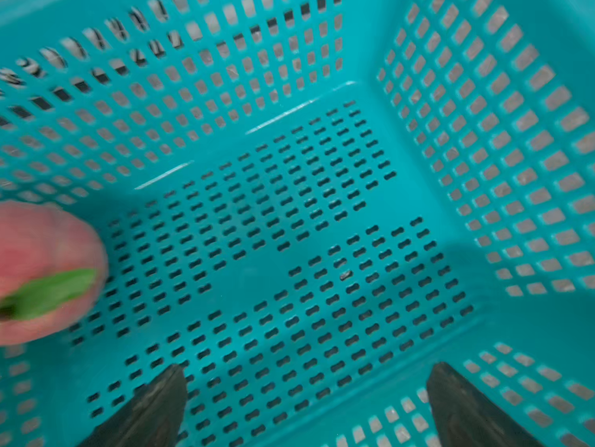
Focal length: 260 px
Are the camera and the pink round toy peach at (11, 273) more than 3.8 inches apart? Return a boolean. True
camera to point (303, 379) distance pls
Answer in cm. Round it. Roughly 17 centimetres.
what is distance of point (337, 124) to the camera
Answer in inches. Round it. Roughly 8 inches.
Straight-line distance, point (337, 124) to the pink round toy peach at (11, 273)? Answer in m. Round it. Roughly 0.21 metres.
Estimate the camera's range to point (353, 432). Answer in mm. Roughly 149 millimetres.
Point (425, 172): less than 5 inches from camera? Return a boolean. False
